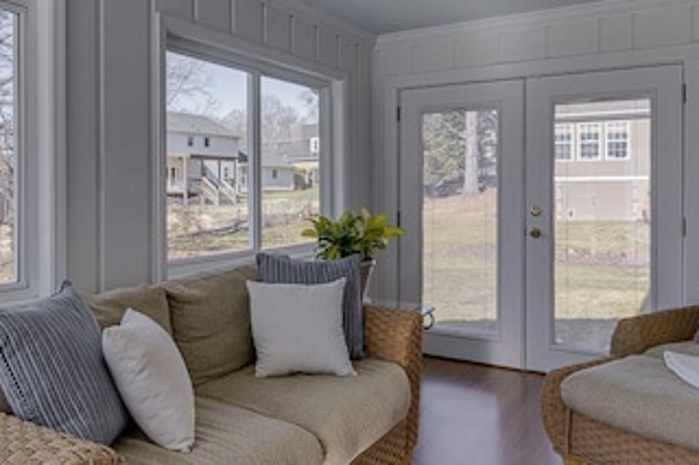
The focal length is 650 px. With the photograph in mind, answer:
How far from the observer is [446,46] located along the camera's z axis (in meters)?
4.56

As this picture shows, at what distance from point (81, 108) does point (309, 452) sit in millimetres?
1560

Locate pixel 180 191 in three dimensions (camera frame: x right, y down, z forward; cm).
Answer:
(-85, -21, 311)

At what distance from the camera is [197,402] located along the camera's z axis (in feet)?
7.37

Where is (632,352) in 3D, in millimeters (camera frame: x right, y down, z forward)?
(1269, 548, 3303)

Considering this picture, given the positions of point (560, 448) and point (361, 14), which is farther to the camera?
point (361, 14)

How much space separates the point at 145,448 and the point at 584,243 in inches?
126

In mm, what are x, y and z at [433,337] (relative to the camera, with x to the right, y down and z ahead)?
(551, 734, 4791)

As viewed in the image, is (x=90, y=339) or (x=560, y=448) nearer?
(x=90, y=339)

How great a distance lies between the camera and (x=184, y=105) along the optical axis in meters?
3.13

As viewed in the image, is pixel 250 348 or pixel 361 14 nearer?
pixel 250 348

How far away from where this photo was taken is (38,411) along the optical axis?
5.36ft

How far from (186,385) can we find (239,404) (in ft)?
1.15

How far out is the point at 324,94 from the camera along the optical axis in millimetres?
4355

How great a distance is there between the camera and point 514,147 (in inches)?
173

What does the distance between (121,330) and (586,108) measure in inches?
131

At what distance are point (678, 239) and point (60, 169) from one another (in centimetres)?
343

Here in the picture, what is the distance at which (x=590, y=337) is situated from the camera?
171 inches

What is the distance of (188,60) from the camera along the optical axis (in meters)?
3.15

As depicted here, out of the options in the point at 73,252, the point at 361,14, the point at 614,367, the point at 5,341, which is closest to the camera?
the point at 5,341

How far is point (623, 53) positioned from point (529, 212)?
108 cm

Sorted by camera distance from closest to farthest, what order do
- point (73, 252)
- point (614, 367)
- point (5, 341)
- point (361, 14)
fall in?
point (5, 341) → point (73, 252) → point (614, 367) → point (361, 14)

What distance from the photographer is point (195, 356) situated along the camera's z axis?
8.15ft
